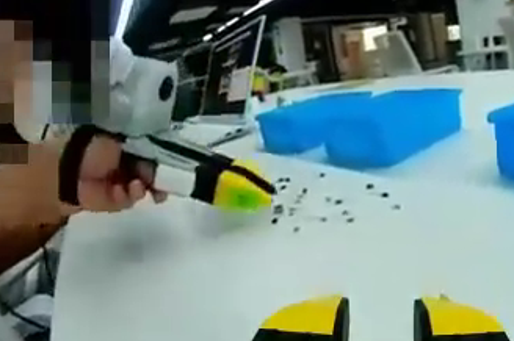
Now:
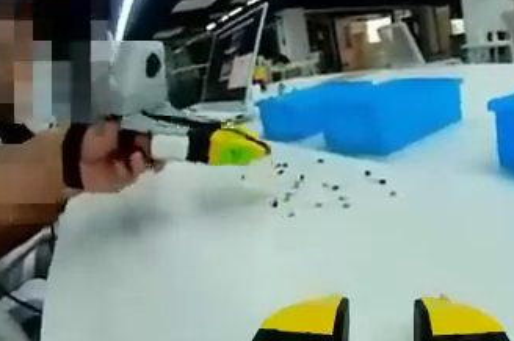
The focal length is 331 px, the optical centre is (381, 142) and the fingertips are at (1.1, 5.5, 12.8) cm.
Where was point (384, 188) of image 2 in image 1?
[387, 201]
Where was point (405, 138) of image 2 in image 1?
[405, 151]
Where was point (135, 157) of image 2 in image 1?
[135, 184]
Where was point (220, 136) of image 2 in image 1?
[227, 177]
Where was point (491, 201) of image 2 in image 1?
[492, 212]
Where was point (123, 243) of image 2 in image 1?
[127, 259]
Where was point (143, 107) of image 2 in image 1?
[149, 130]
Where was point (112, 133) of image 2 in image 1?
[114, 152]
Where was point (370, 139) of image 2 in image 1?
[371, 153]
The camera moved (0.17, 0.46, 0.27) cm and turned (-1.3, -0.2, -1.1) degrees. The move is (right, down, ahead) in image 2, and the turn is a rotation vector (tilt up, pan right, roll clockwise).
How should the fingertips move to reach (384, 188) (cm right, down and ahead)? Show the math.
Same point in image 1: (387, 201)
Lens distortion: small
With the camera's turn undone = (387, 201) rotated by (1.3, 0.2, 1.1) degrees = (387, 193)
Disparity in y = 193 − 188 = 5 px, too small to triangulate
Depth by eye ≈ 26.6 cm
Right of the camera = (x − centre x) × depth ÷ focal length = (384 − 381) × 26.6 ÷ 331 = 0.2 cm
Down from the camera = (y − centre y) × depth ÷ focal length = (188 − 142) × 26.6 ÷ 331 = 3.7 cm
Offset = (right, down, depth) − fingertips = (0.2, 3.7, 26.6) − (1.1, 5.5, 12.8) = (-0.9, -1.8, 13.8) cm
Between the fingers? no
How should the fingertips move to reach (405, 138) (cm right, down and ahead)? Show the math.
Same point in image 1: (405, 151)
Lens distortion: small
With the camera's turn undone = (405, 151) rotated by (1.3, 0.2, 1.1) degrees = (406, 144)
Disparity in y = 144 − 138 = 6 px, too small to triangulate
Depth by eye ≈ 35.7 cm
Right of the camera = (x − centre x) × depth ÷ focal length = (405 − 381) × 35.7 ÷ 331 = 2.6 cm
Down from the camera = (y − centre y) × depth ÷ focal length = (138 − 142) × 35.7 ÷ 331 = -0.4 cm
Offset = (right, down, depth) − fingertips = (2.6, -0.4, 35.7) − (1.1, 5.5, 12.8) = (1.5, -5.9, 22.9) cm
Between the fingers? no
